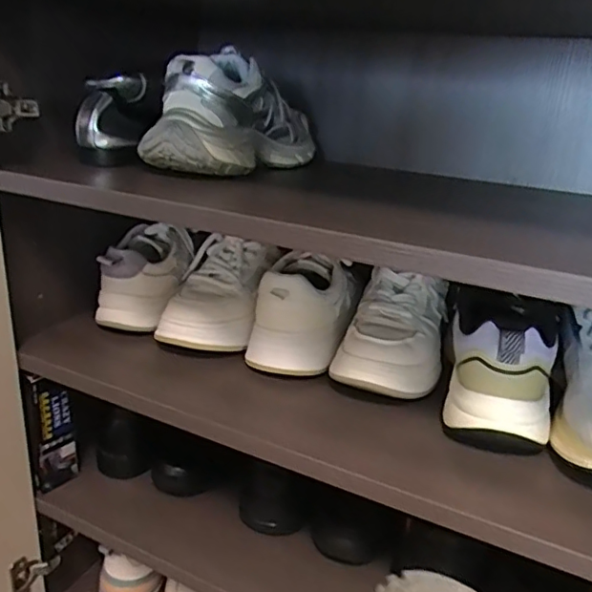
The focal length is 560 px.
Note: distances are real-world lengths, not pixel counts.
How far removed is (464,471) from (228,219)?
287mm

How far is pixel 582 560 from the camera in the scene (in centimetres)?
37.8

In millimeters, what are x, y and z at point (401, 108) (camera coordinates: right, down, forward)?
(130, -231, 690)

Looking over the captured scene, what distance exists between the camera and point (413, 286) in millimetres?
605

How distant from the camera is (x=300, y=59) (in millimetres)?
688

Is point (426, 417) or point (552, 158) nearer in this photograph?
point (426, 417)

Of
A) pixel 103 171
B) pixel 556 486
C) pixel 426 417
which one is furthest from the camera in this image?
pixel 103 171

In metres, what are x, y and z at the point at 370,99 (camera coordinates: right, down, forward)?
(0.093, -0.246, 0.704)

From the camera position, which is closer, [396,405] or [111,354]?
[396,405]

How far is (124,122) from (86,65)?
0.065 meters

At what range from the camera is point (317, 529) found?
0.614 metres

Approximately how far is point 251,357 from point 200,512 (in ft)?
0.709

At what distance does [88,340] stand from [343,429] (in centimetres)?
30.8

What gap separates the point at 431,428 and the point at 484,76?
1.318 feet

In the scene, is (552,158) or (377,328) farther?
(552,158)

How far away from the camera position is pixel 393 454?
509mm

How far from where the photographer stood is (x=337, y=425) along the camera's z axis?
1.784 feet

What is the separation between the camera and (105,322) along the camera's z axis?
63.4 cm

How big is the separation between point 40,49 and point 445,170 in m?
0.455

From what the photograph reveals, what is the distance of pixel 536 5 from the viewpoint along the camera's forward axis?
1.914ft

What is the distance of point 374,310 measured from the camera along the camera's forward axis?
0.575 metres

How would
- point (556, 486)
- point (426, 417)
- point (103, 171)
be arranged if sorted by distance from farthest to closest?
1. point (103, 171)
2. point (426, 417)
3. point (556, 486)

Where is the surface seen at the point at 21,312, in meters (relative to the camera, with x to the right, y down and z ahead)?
(-0.304, 0.019, 0.622)
